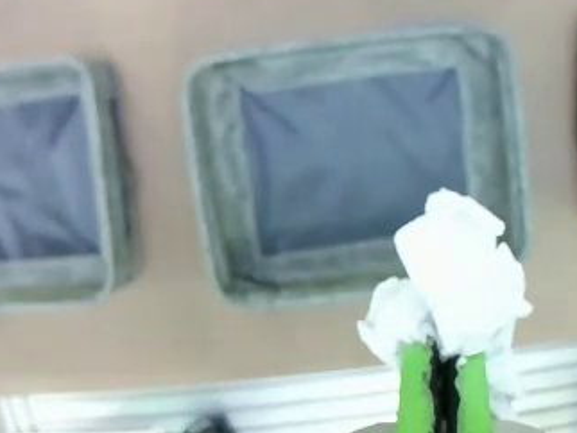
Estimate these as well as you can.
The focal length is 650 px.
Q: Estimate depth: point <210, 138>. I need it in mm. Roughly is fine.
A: The distance between the camera and point <210, 138> comes out to 603 millimetres.
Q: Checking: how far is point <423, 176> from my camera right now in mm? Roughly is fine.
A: The camera is separated from point <423, 176> by 616 millimetres.
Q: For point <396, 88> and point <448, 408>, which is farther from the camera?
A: Checking point <396, 88> against point <448, 408>, the farther from the camera turns out to be point <396, 88>.
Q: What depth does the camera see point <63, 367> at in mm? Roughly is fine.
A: In camera coordinates, point <63, 367> has a depth of 689 millimetres.
